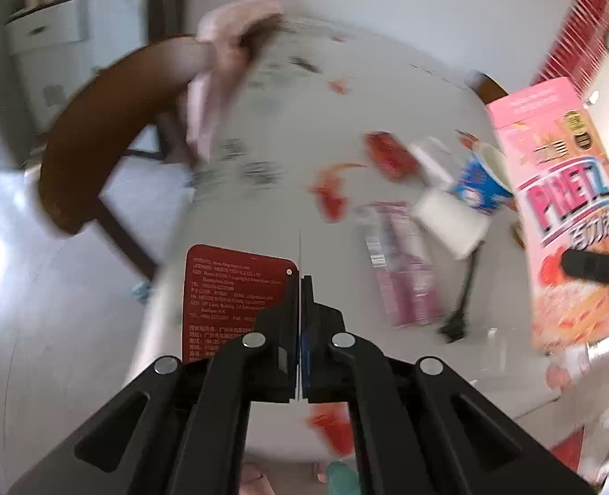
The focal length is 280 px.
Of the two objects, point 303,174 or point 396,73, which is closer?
point 303,174

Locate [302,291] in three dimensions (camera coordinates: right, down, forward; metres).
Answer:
(-0.001, 0.017, 0.108)

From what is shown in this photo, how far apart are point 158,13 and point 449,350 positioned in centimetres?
120.5

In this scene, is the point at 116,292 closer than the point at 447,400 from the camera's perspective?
No

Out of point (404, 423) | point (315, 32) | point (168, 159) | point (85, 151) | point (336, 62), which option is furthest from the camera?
point (168, 159)

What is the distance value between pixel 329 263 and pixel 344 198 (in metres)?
0.10

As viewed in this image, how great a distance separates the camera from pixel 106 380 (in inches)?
27.02

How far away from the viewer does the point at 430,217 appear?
12.26 inches

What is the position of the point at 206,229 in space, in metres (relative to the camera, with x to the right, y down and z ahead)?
(-0.102, -0.018, 0.278)

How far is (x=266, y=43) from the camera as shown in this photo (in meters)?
0.57

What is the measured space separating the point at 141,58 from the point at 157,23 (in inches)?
25.69

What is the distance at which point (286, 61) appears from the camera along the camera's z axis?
52.5cm

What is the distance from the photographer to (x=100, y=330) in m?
0.76

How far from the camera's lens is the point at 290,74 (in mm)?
489

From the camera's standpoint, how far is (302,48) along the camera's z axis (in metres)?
0.59

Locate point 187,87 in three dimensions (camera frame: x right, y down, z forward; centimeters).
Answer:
(-23.0, -31.0, 44.5)

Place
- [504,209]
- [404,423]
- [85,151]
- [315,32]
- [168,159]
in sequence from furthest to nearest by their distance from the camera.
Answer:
[168,159]
[315,32]
[504,209]
[85,151]
[404,423]

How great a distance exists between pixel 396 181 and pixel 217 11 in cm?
58.6

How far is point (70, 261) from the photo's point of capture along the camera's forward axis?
839 millimetres

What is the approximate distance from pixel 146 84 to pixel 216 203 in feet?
0.88

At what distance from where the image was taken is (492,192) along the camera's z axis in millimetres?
287

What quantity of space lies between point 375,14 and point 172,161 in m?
1.15

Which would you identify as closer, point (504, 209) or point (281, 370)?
point (281, 370)
